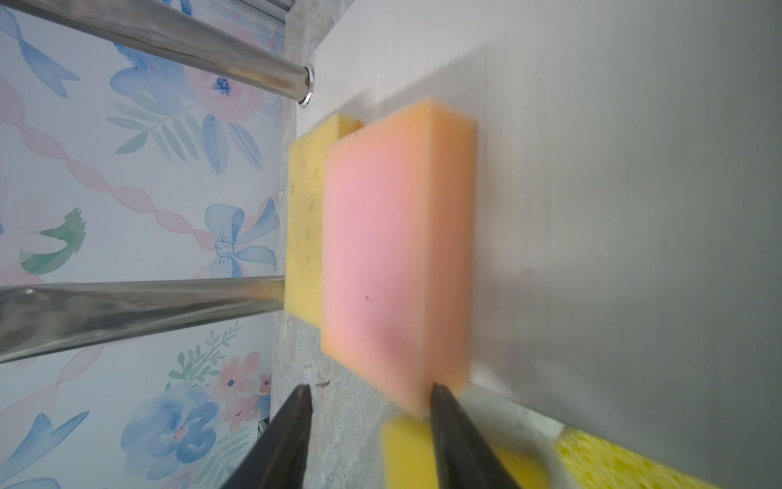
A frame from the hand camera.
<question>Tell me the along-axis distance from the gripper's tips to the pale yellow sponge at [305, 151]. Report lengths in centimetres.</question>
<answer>Around 12.4 centimeters.</answer>
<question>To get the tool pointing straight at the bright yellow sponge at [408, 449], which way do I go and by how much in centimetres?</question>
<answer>2.9 centimeters right, 12.0 centimeters down.</answer>
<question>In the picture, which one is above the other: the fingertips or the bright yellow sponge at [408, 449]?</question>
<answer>The fingertips.</answer>
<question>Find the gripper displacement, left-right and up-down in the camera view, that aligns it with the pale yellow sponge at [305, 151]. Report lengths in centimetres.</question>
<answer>4.0 centimeters left, 5.8 centimeters up.</answer>
